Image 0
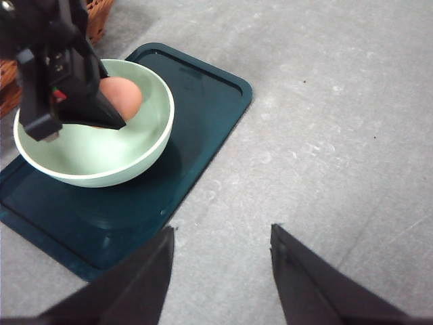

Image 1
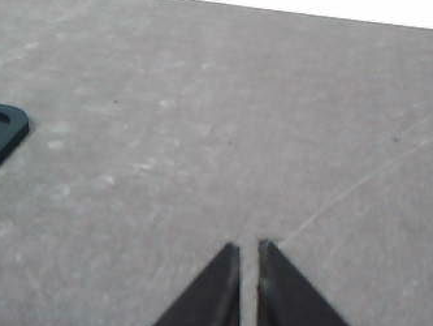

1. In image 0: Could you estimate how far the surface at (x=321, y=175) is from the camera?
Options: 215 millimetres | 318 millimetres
318 millimetres
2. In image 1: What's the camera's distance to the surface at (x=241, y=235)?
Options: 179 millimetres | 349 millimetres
349 millimetres
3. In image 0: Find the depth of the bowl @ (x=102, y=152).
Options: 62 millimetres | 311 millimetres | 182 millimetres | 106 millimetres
311 millimetres
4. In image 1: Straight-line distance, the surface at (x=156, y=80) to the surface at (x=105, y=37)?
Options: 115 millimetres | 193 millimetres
115 millimetres
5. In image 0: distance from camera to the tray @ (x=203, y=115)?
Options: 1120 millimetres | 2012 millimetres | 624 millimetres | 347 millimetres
347 millimetres
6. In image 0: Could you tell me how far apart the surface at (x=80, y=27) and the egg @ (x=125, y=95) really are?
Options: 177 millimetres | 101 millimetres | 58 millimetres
58 millimetres
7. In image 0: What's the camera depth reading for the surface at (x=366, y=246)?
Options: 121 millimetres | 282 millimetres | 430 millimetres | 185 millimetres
282 millimetres
